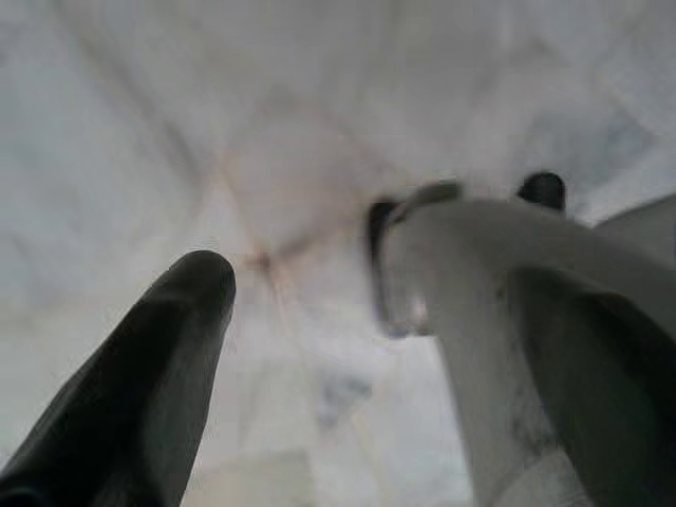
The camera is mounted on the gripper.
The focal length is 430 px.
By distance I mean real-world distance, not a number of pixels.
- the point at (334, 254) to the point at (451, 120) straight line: 239 millimetres.
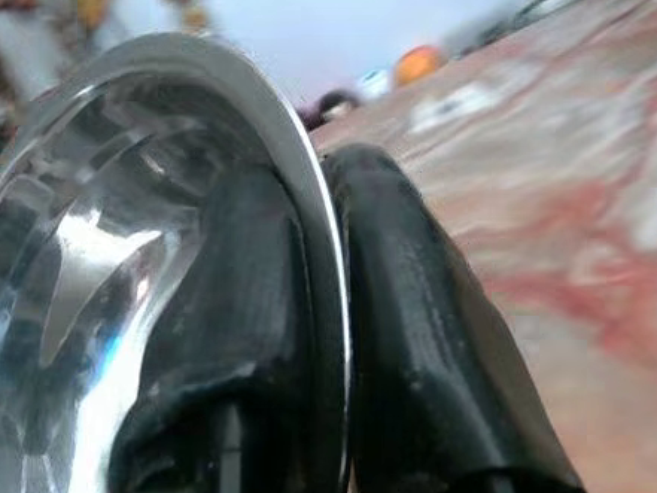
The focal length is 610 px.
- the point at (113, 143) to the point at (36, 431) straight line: 81 millimetres.
